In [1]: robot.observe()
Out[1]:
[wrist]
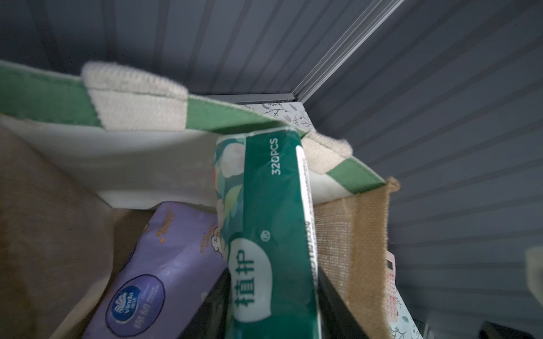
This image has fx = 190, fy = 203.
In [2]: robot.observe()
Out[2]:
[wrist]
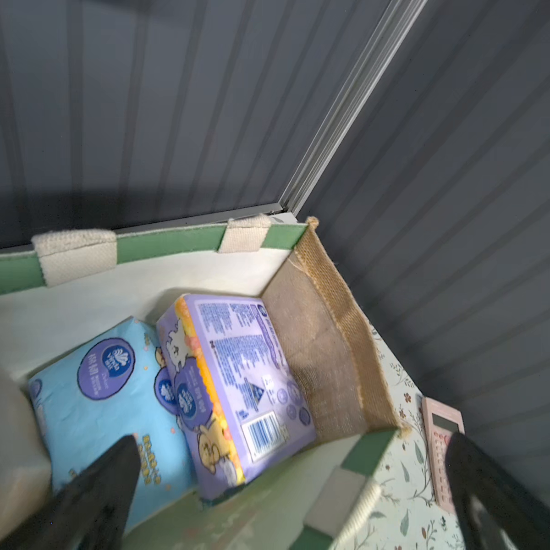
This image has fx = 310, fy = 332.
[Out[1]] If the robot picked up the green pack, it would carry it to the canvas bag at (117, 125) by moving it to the left in the frame.
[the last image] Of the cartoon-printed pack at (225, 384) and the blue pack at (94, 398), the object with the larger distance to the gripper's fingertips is the blue pack.
